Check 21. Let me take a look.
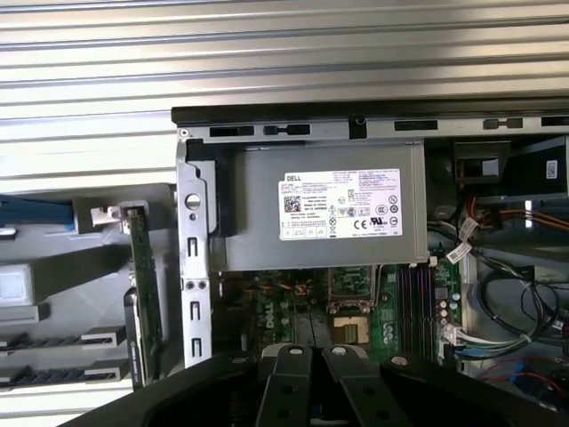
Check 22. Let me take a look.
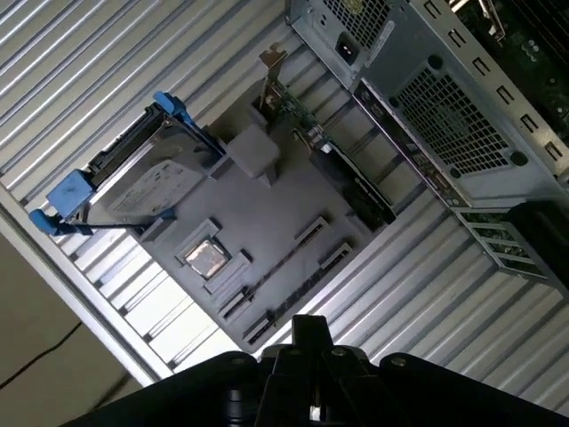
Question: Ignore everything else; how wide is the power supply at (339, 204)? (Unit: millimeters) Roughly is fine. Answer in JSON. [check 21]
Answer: {"result_mm": 76}

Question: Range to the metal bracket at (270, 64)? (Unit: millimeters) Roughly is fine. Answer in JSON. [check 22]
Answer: {"result_mm": 249}

